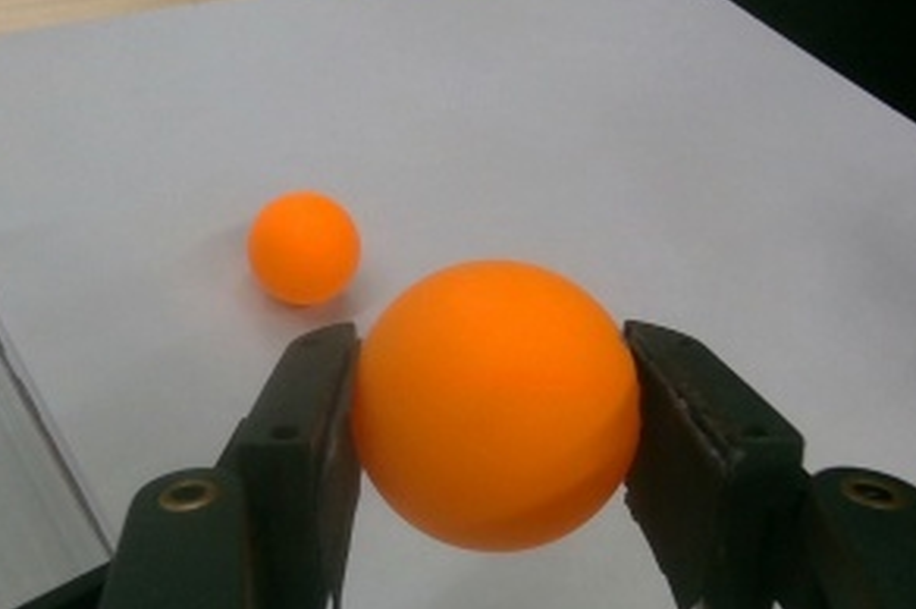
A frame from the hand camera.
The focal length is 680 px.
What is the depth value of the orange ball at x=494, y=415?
7.1 cm
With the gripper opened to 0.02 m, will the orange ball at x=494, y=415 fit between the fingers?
no
